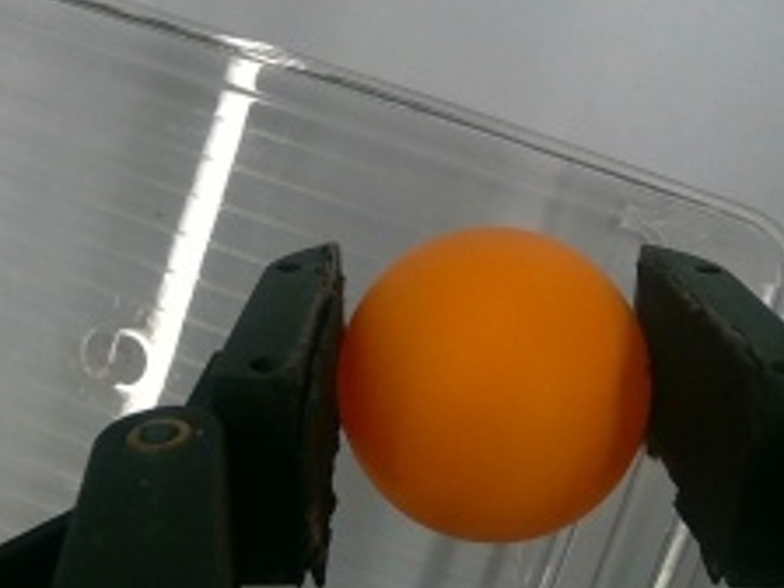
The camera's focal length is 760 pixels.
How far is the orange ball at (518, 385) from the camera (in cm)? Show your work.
Physical size ≈ 3.4 cm
Edge pixels: (341, 385), (649, 385)
Size in pixels = 649 - 341 = 308 px
Depth = focal length * physical size / size in pixels = 760 * 3.4 / 308 = 8.4 cm
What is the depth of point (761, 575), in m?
0.07
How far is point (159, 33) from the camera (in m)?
0.20
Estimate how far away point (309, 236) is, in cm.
19.9
